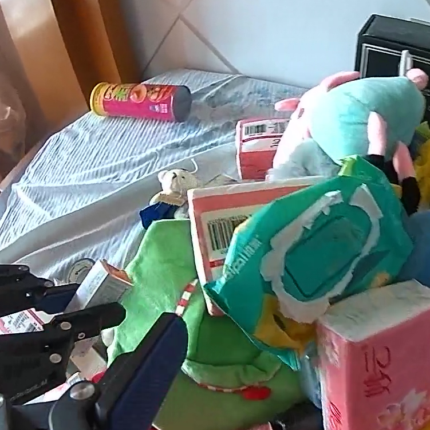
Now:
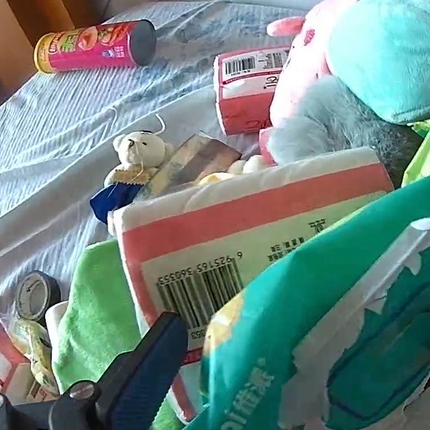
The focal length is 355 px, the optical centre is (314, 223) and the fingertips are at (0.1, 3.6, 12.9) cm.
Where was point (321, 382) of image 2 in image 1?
[281, 254]
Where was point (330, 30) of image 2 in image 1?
[312, 109]
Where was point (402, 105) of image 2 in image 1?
[344, 153]
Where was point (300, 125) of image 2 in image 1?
[289, 167]
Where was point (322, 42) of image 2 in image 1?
[308, 117]
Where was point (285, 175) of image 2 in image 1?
[275, 184]
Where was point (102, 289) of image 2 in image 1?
[162, 243]
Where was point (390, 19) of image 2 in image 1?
[340, 104]
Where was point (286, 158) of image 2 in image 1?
[277, 179]
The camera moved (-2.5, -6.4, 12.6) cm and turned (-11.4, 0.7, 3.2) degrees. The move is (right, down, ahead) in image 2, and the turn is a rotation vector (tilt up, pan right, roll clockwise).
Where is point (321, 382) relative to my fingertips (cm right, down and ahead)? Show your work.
Match in image 1: (281, 254)
Lens distortion: significant, but it mostly cancels in the depth
Corrected for the turn = (281, 254) rotated by (11.4, -0.7, -3.2) degrees = (276, 185)
Parallax in y = 185 - 382 = -197 px
Pixels from centre = 185 - 223 = -38 px
Depth = (focal length * move down - pixels from centre * move ahead) / parallax = (355 * (-6.4) - (-38) * 12.6) / (-197) = (-2272 - (-478.8)) / (-197) = -1793.2 / (-197) = 9.1 cm
Right of the camera ≈ 0.2 cm
Down from the camera ≈ 4.4 cm
Offset = (right, down, depth) - fingertips = (0.2, 4.4, 9.1) - (0.1, 3.6, 12.9) = (0.1, 0.8, -3.8) cm
Is that point where the fingertips would close? maybe
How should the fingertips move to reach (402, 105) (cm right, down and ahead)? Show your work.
Match in image 1: (344, 153)
Lens distortion: significant, but it mostly cancels in the depth
Corrected for the turn = (344, 153) rotated by (11.4, -0.7, -3.2) degrees = (335, 74)
Parallax in x = 335 - 402 = -67 px
Pixels from centre = 335 - 314 = 21 px
Depth = (focal length * move right - pixels from centre * move ahead) / parallax = (355 * (-2.5) - 21 * 12.6) / (-67) = (-887.5 - 264.6) / (-67) = -1152.1 / (-67) = 17.2 cm
Right of the camera ≈ 4.6 cm
Down from the camera ≈ -6.1 cm
Offset = (right, down, depth) - fingertips = (4.6, -6.1, 17.2) - (0.1, 3.6, 12.9) = (4.5, -9.7, 4.3) cm
Is that point where the fingertips would close? no
